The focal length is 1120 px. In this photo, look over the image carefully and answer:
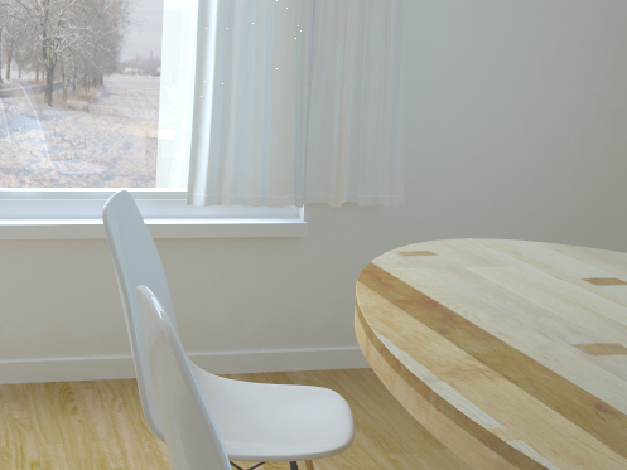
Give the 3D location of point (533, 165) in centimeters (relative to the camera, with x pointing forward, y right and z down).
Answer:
(429, 83, -27)

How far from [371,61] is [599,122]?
1.01 meters

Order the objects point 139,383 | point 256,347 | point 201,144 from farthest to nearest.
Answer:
point 256,347, point 201,144, point 139,383

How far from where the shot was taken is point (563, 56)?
4.24 metres

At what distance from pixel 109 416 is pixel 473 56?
182 centimetres

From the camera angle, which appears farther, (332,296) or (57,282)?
(332,296)

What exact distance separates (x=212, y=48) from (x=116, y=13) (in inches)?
14.3

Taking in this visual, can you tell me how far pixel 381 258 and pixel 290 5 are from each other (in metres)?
1.45

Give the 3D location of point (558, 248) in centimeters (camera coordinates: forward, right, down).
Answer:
(282, 60, 3)

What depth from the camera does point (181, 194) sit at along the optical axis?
395 centimetres

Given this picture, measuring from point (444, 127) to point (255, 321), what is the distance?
990mm

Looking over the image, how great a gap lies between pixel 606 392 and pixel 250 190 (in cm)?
222

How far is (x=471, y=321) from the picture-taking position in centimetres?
208

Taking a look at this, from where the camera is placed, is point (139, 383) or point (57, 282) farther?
point (57, 282)

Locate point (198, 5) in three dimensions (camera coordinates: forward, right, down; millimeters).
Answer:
(3726, -390, -777)

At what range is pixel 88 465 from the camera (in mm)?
3190

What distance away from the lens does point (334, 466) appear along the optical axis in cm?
330

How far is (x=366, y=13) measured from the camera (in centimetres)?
389

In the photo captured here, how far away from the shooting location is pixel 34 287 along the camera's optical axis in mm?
3771

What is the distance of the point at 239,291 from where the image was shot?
13.1 ft

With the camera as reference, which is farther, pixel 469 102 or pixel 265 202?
pixel 469 102

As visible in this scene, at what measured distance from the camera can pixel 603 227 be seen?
4437 millimetres

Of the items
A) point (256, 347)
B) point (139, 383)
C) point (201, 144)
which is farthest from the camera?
point (256, 347)
